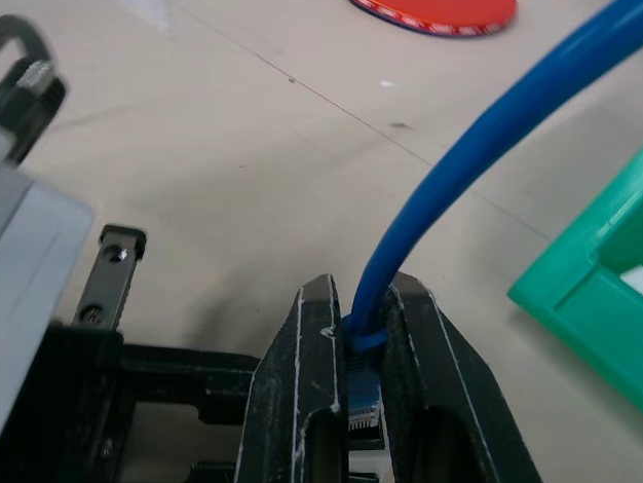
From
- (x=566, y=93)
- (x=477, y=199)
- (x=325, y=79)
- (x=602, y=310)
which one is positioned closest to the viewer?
(x=566, y=93)

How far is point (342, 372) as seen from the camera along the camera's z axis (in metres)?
0.06

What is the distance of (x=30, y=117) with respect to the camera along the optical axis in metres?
0.09

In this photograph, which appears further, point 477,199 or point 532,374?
point 477,199

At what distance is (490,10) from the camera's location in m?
0.34

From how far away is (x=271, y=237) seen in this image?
7.12 inches

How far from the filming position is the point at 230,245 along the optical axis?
0.18 m

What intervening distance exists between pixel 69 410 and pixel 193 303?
0.221 feet

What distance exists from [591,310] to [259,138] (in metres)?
0.17

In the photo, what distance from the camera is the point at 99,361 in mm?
100

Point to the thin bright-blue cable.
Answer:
(476,137)

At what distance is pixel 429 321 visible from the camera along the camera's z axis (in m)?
0.07

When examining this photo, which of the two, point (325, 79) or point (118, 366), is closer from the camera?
point (118, 366)

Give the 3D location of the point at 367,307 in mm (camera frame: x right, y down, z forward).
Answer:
(8, 12, 75)

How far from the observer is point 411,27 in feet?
1.07

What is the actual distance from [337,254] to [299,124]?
0.10 m

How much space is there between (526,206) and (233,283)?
14.9 cm

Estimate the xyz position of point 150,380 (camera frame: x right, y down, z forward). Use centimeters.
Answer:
(-4.8, 3.9, 11.4)
